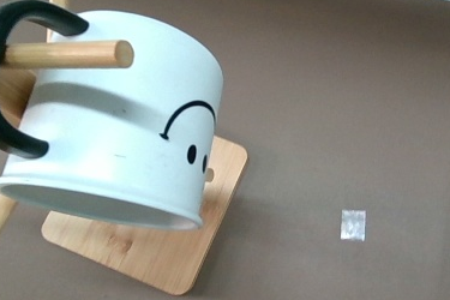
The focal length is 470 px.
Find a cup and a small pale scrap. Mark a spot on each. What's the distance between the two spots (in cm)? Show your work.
Cup: pixel (121, 130), depth ≈ 19.4 cm
Small pale scrap: pixel (352, 226), depth ≈ 47.3 cm
Gap across the image ≈ 15.6 cm
Depth gap = 47.3 - 19.4 = 27.9 cm
Straight-line distance = sqrt(gap across the image^2 + depth gap^2) = sqrt(15.6^2 + 27.9^2) = 32.0 cm
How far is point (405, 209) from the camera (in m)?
0.478
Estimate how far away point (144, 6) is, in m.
0.541
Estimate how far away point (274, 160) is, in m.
0.491
